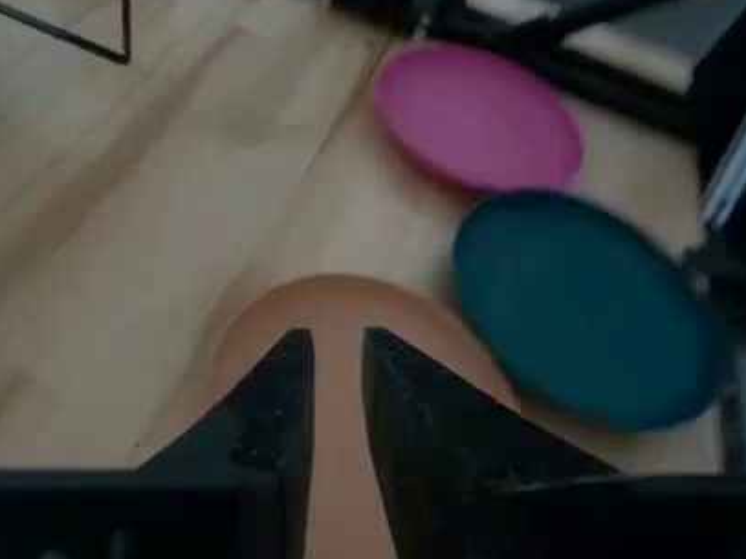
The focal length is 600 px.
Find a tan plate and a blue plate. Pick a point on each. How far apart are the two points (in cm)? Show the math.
Tan plate: at (336, 305), depth ~ 41.0 cm
Blue plate: at (592, 321), depth ~ 44.0 cm
Gap across the image ~ 19.4 cm
Depth gap = 44.0 - 41.0 = 3.0 cm
Total distance = sqrt(gap across the image**2 + depth gap**2) = sqrt(19.4**2 + 3.0**2) = 19.6 cm
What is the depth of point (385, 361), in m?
0.089
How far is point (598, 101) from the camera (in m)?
0.634
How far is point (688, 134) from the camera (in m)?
0.622
